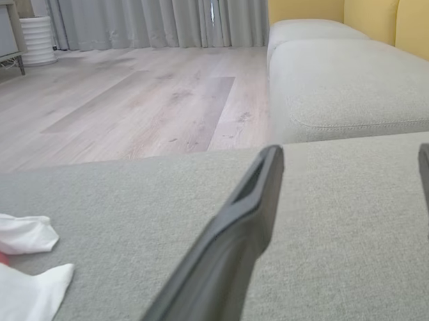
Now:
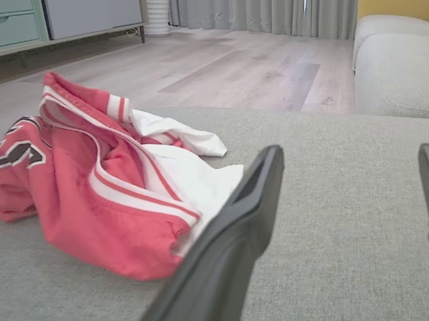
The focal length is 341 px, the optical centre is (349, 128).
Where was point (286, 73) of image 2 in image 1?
[196, 92]
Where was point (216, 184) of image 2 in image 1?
[26, 304]
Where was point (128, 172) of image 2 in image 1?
out of view
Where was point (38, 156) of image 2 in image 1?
out of view
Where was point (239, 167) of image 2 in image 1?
[65, 270]
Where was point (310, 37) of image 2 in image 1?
[223, 48]
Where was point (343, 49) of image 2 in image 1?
[259, 58]
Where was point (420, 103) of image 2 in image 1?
[327, 119]
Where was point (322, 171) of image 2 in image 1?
[184, 250]
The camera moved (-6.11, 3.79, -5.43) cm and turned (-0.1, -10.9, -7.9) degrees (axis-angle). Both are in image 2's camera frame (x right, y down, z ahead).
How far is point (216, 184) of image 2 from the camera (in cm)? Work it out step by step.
Same point in image 1: (26, 304)
Lens distortion: too large to triangulate
Depth: about 29.5 cm
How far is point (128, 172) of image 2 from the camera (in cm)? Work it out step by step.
Same point in image 1: out of view, so can't triangulate
Depth: about 26.3 cm
